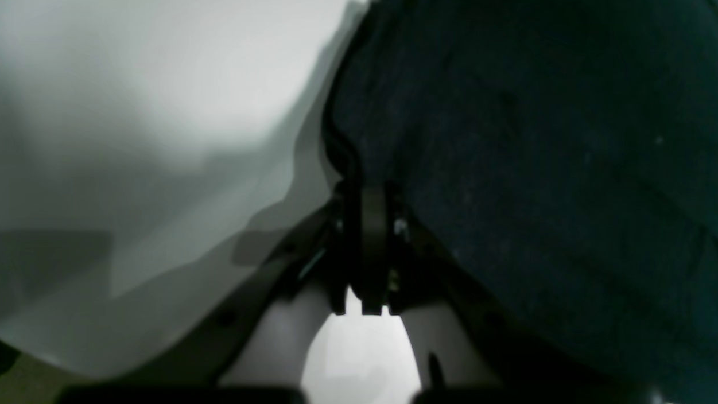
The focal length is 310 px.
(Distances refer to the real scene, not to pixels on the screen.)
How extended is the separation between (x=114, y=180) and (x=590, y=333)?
0.743ft

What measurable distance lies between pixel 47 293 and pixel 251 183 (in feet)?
0.26

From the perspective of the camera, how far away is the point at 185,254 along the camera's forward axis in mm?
125

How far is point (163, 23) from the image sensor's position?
115 mm

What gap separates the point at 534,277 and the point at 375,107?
0.371 feet

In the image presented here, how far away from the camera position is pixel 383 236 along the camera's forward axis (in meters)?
0.10

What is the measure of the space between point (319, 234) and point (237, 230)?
2.24 inches

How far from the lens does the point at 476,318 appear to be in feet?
0.20

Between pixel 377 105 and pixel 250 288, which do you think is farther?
pixel 377 105

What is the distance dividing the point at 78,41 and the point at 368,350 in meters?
0.16

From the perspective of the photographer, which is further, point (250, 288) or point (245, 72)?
point (245, 72)

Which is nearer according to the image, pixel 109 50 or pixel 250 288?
pixel 250 288

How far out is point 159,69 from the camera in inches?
4.49

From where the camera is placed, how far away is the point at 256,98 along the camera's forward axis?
126 mm

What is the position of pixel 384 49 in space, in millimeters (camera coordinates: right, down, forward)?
(11, -63, 129)

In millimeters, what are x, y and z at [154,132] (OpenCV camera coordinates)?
(-75, -26, 115)

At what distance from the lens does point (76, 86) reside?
106mm

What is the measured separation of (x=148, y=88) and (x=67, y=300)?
82 mm

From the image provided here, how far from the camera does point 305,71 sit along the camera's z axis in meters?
0.13

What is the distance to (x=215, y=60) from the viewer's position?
12.1 centimetres

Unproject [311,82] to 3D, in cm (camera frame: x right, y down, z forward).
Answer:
(-2.0, -5.0, 13.3)
